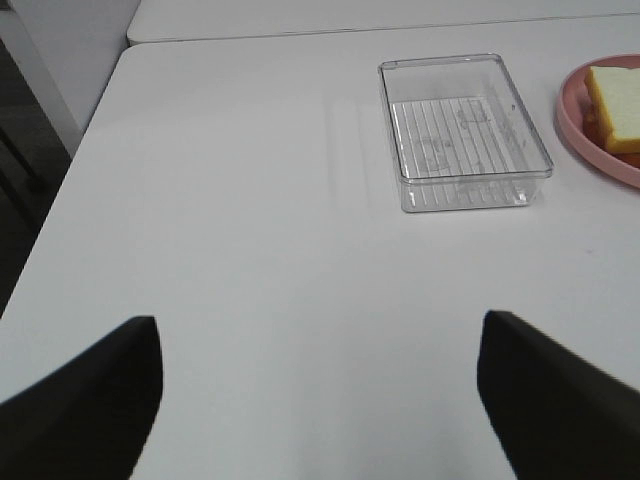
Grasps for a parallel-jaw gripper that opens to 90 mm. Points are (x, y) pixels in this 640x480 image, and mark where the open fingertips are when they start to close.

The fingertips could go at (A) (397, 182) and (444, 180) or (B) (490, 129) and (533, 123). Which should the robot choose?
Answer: B

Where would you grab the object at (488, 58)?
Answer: [[379, 146], [399, 143]]

